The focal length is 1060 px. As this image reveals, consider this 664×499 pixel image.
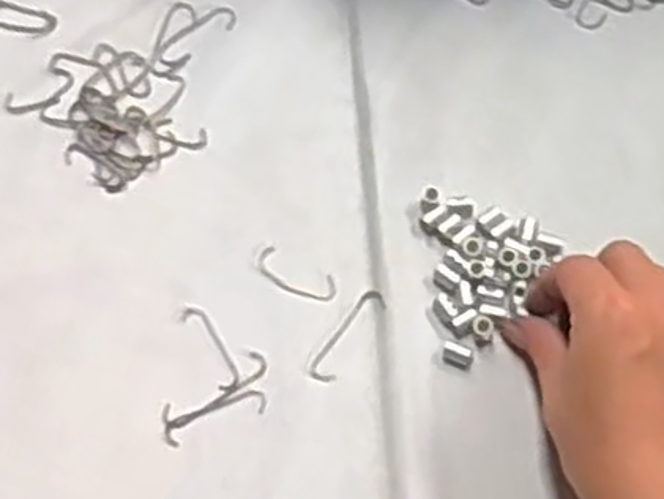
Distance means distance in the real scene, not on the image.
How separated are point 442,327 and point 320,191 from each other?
8.6cm

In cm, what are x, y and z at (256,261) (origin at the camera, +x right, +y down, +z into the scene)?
(-3.2, 0.5, 47.0)

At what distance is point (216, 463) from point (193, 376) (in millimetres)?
38

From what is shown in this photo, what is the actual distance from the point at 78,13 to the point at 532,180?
0.776ft

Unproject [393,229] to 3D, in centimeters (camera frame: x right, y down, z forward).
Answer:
(2.8, -0.9, 46.8)

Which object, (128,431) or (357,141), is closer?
(128,431)

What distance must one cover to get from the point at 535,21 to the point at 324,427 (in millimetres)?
222

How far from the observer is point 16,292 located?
0.471 meters

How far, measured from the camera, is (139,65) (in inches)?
20.36

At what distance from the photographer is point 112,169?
49.6 cm

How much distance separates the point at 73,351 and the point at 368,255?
13.1 cm

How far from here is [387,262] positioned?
46.3 cm

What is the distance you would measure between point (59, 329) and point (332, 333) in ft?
0.378

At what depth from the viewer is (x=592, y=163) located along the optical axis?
0.479 meters

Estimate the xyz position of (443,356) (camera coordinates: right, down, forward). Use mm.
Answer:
(47, 45, 443)

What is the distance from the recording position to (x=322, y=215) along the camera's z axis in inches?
18.77

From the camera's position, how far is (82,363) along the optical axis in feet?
1.495

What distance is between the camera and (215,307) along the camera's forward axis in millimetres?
461

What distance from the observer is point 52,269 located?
47.4cm
